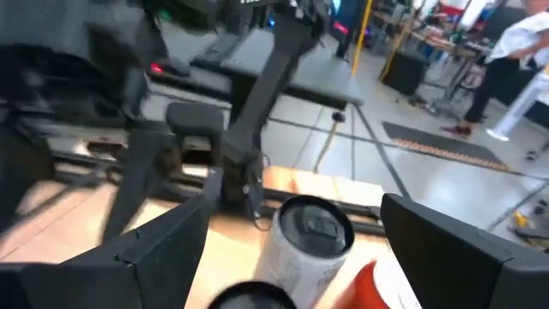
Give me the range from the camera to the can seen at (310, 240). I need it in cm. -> 17.3 cm.
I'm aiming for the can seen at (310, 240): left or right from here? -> Right.
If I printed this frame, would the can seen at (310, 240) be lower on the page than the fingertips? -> Yes.
